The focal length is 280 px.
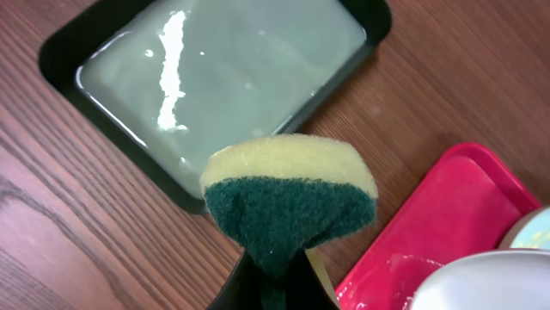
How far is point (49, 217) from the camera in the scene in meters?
0.242

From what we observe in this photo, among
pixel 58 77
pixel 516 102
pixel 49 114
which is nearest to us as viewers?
pixel 58 77

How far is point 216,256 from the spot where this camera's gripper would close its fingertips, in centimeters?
19.0

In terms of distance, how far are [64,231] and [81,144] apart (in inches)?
3.06

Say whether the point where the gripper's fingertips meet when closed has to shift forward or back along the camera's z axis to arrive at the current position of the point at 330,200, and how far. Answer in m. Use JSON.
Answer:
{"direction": "back", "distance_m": 0.019}

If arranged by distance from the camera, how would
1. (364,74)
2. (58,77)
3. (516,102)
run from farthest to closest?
(516,102), (364,74), (58,77)

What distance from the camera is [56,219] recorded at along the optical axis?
0.796 ft

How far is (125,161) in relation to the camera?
255 millimetres

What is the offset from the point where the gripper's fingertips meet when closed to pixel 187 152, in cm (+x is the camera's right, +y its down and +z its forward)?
(-8.2, -3.7, 16.7)

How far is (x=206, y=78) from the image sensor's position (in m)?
0.270

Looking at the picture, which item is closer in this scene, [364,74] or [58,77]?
[58,77]

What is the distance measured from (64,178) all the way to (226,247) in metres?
0.158

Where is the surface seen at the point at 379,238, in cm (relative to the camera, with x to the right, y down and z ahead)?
(11.0, 8.7, 29.4)

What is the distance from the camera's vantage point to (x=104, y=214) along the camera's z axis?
0.819 ft

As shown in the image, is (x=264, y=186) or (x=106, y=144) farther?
(x=106, y=144)

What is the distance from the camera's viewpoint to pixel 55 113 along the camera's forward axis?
0.247 m

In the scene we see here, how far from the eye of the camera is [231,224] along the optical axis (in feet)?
0.251

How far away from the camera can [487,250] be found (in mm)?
322

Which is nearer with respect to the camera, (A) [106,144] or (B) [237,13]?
(A) [106,144]

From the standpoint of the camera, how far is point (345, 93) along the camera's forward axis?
0.300 meters

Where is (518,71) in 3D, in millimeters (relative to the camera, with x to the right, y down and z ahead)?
(305, -105, 346)

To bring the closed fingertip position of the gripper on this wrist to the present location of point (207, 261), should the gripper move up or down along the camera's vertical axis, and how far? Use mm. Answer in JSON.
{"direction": "down", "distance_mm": 66}

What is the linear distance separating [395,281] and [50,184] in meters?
0.350

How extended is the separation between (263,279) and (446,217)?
0.307 metres

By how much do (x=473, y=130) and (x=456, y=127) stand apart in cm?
2.4

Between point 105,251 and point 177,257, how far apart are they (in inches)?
2.48

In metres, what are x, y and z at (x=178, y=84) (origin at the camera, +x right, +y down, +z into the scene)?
(-0.092, -0.068, 0.265)
